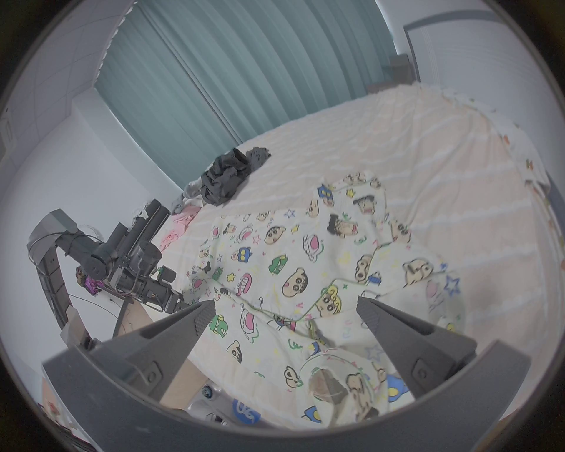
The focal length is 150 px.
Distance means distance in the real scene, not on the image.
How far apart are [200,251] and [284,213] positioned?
0.981ft

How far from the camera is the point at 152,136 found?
152.0 centimetres

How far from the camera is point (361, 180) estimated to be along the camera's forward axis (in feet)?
1.017

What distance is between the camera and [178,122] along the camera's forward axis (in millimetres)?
1388

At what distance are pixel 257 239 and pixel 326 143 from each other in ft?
1.464

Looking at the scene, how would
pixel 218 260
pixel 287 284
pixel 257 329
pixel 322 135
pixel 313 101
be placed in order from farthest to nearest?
pixel 313 101 → pixel 322 135 → pixel 218 260 → pixel 287 284 → pixel 257 329

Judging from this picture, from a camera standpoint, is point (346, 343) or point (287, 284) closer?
point (346, 343)

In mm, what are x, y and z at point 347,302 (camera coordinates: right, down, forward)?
(92, 107, 192)

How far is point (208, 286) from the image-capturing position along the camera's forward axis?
1.074 ft

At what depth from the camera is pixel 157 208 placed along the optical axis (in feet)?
6.654

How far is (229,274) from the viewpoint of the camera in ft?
1.105

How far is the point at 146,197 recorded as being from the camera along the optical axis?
192.7 centimetres

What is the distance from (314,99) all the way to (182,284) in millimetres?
1574

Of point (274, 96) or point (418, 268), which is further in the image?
point (274, 96)

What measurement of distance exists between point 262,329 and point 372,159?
0.446 metres

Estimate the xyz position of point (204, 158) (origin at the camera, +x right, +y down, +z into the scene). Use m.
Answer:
(-1.016, -0.895, 1.778)

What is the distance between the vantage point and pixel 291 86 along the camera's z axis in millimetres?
1023

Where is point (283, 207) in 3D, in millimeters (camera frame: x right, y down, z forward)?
(4, -49, 400)

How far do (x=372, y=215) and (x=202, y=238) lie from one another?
1.791ft

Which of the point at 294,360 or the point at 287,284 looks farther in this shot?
the point at 287,284

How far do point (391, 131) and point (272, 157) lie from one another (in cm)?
50.7

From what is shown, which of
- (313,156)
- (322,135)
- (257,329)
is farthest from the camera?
(322,135)

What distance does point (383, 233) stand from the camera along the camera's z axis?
22.1 centimetres
